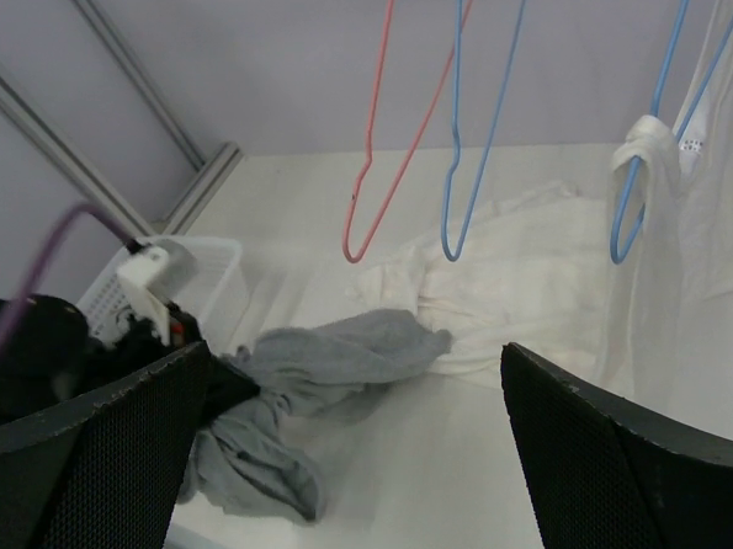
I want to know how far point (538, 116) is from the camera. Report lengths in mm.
approximately 762 millimetres

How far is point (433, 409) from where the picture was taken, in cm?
approximately 56.6 centimetres

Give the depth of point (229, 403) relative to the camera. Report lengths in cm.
approximately 42.7 centimetres

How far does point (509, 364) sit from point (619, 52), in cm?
approximately 66.5 centimetres

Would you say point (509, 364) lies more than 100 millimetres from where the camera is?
yes

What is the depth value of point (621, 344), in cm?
approximately 34.9 centimetres

